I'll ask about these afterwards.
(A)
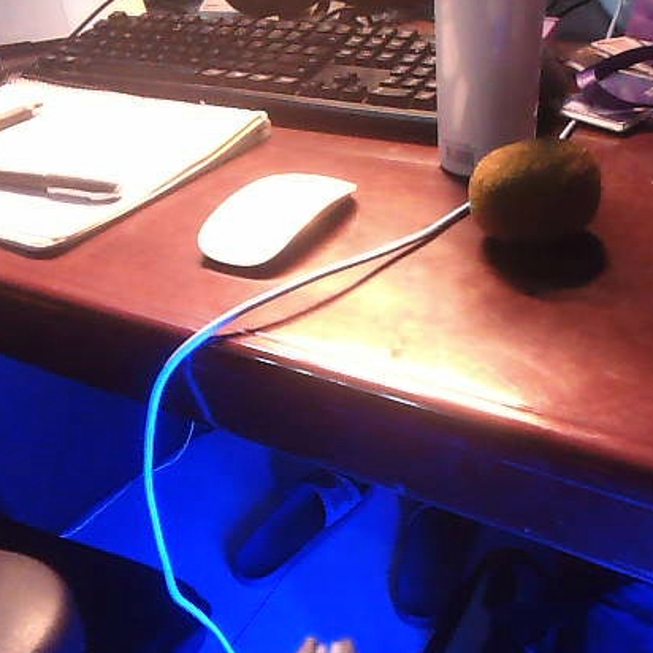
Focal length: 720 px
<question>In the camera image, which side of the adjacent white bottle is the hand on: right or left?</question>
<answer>left</answer>
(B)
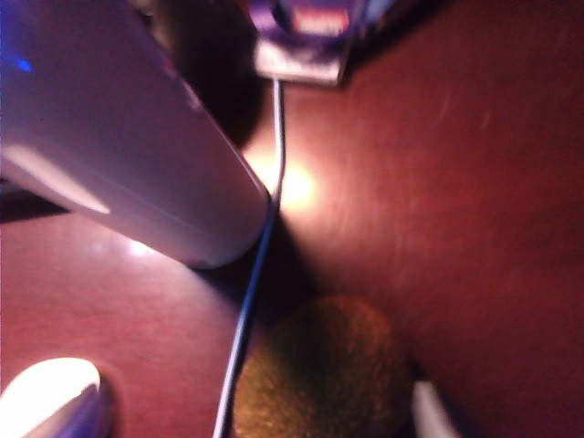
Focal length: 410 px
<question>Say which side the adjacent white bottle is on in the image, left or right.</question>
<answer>left</answer>
